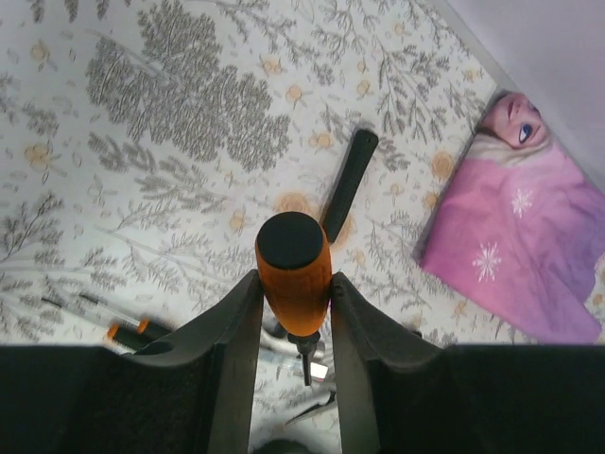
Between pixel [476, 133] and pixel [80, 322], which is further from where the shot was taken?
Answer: pixel [476, 133]
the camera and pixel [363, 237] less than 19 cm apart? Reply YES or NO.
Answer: NO.
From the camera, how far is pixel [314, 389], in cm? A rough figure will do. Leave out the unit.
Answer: 36
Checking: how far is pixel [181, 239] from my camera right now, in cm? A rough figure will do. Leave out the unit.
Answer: 29
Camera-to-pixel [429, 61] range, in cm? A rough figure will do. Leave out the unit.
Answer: 36
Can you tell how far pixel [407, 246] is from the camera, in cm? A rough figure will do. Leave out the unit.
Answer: 38
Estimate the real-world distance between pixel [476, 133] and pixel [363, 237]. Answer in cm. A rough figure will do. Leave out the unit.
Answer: 17
